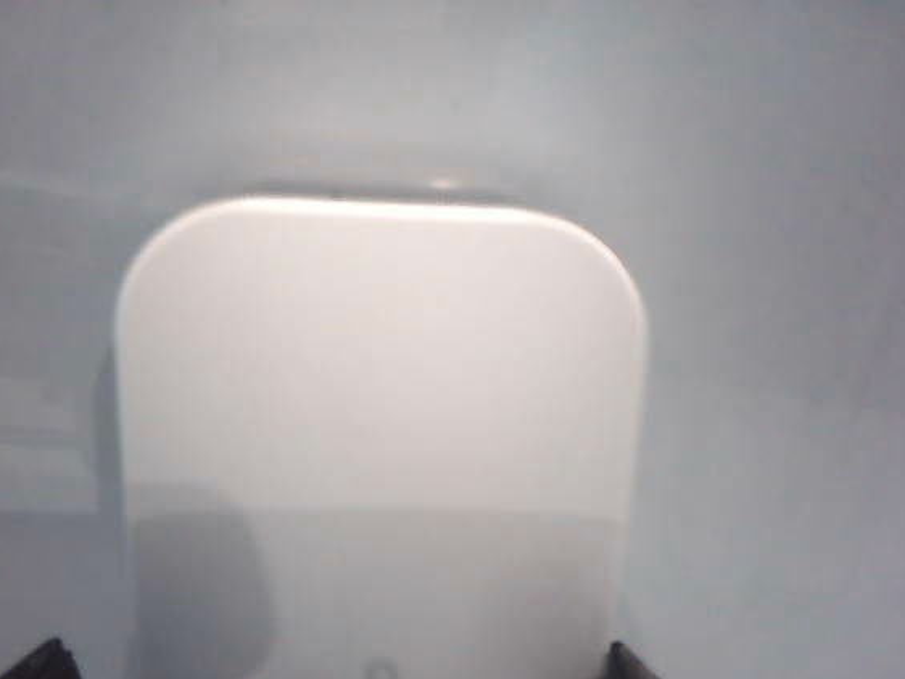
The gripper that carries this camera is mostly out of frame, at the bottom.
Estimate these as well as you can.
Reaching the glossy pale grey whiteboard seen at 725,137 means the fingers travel 54 millimeters right, 56 millimeters up and 49 millimeters forward.
